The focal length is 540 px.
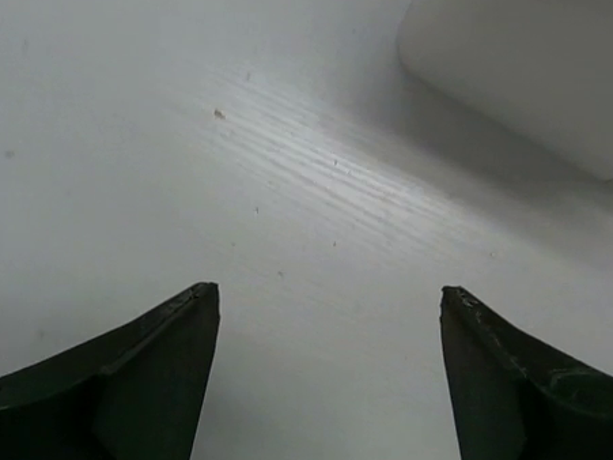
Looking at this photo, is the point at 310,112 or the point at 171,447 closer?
the point at 171,447

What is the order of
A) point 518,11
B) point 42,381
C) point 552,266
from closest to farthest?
point 42,381 → point 518,11 → point 552,266

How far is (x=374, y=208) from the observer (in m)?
0.34

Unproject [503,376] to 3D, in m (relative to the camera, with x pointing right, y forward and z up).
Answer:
(0.032, 0.084, -0.024)

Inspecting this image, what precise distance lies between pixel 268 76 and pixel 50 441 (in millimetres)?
296

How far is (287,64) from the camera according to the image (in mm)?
340

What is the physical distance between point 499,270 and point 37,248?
291 millimetres

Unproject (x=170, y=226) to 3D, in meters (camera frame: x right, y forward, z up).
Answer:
(-0.082, 0.331, 0.002)

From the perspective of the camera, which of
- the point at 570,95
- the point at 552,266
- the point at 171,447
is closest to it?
the point at 171,447

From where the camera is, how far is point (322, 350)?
340 mm

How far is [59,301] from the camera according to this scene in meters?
0.32

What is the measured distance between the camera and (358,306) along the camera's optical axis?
343mm

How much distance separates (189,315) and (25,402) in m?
0.06

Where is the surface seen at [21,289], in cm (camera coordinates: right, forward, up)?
(-16.6, 32.2, -3.5)

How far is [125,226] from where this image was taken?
0.33 metres

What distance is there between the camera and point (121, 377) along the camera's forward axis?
90mm

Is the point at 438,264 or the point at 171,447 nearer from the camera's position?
the point at 171,447

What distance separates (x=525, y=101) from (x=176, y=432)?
273 millimetres

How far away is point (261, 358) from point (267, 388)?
0.02 meters

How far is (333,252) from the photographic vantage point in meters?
0.34

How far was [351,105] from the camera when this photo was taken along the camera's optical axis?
0.34 metres

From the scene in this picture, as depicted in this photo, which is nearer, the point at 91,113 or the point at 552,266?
the point at 91,113
